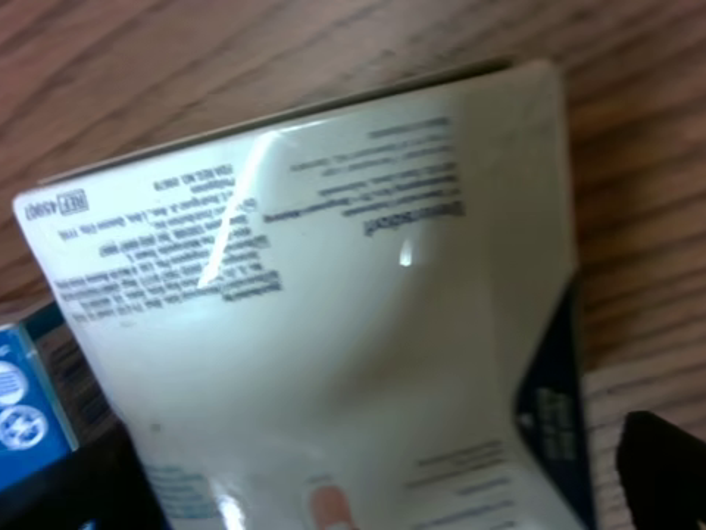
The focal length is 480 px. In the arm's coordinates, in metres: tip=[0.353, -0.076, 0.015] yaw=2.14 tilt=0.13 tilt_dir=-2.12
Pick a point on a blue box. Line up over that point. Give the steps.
Blue box: at (15, 399)
Spot straight below the gripper: (390, 438)
Error right in the image ≈ -0.075 m
Error up in the image ≈ 0.007 m
Image right, in the arm's axes = (cos(yaw), sin(yaw)) = (cos(2.14), sin(2.14)) = (-0.539, 0.842)
Image up, in the arm's axes = (-sin(yaw), cos(yaw)) = (-0.842, -0.539)
Move = error right × image right + error up × image up = -0.075 × (-0.539, 0.842) + 0.007 × (-0.842, -0.539) = (0.035, -0.067) m
Target = tip + move = (0.353, -0.076) + (0.035, -0.067) = (0.388, -0.143) m
Distance to move = √(0.035² + (-0.067)²) = 0.076 m
Lined up before moving (within 0.02 m)? 0.076 ≥ 0.02, so no
